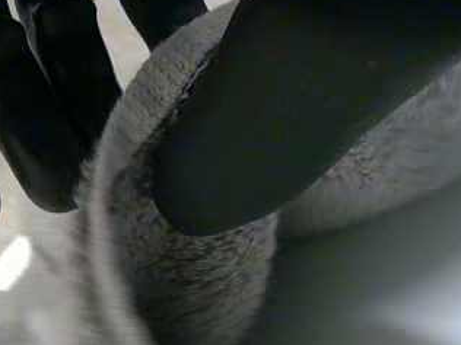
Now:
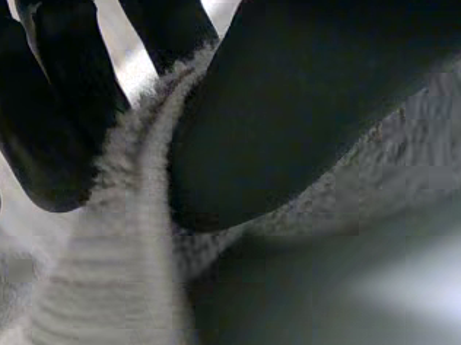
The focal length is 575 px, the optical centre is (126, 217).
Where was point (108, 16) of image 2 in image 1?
hidden
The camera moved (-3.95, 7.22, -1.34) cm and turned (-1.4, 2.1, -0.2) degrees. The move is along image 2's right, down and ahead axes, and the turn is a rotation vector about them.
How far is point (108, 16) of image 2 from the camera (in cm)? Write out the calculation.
Same point in image 1: hidden, so can't triangulate
Estimated depth ~ 64.2 cm
